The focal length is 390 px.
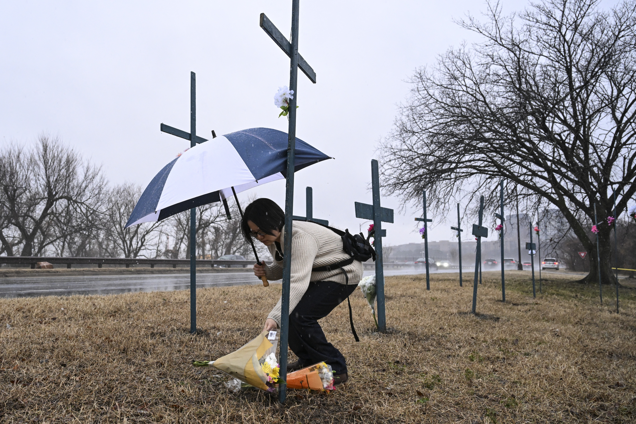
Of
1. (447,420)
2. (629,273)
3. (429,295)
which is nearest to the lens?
(447,420)

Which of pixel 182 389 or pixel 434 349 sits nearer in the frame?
pixel 182 389

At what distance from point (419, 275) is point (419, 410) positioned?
1539cm

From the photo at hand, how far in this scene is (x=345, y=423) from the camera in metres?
2.51

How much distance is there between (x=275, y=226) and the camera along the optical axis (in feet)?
9.14

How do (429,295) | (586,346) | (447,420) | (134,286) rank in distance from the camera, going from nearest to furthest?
(447,420) → (586,346) → (429,295) → (134,286)

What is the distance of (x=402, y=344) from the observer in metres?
4.47

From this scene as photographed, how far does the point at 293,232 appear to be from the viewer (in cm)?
274

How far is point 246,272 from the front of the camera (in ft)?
74.4

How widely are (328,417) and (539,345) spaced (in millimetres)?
3393

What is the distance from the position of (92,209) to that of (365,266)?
24.8 metres

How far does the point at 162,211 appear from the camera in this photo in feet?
11.7

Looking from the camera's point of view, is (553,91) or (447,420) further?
(553,91)

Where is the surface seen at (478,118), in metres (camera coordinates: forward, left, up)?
(12.61, -5.14, 2.99)

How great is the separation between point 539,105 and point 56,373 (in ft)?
46.2

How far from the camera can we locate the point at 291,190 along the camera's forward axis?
8.30 feet

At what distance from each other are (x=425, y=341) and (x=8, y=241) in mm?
26349

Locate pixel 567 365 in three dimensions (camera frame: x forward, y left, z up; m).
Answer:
(3.83, -2.43, -1.50)

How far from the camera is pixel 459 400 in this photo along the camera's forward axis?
2.93 m

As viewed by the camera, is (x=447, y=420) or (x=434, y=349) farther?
(x=434, y=349)

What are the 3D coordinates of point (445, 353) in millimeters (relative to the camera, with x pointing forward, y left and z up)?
(4219, -1369, -1515)

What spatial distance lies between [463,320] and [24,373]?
18.2 feet

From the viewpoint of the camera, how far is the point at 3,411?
2.39 m
